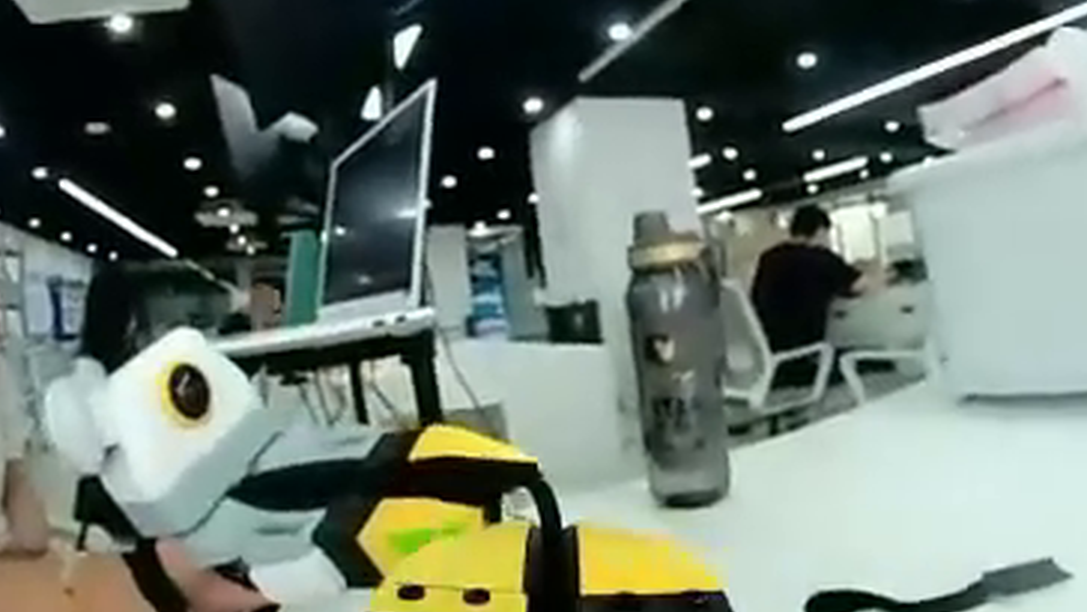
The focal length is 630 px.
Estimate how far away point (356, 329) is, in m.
0.551
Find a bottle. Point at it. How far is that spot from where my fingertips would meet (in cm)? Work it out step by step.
Where the fingertips would meet: pixel (621, 476), depth ≈ 12.8 cm
Bottle: pixel (679, 359), depth ≈ 47.1 cm
Forward = object depth - fingertip depth = 47.1 - 12.8 = 34.3 cm
Right of the fingertips ≈ 7.3 cm
Down from the fingertips ≈ 5.2 cm
Total distance = √(forward² + right² + down²) = √(34.3² + 7.3² + 5.2²) = 35.5 cm
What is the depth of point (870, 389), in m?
2.036
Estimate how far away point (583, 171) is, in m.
4.912
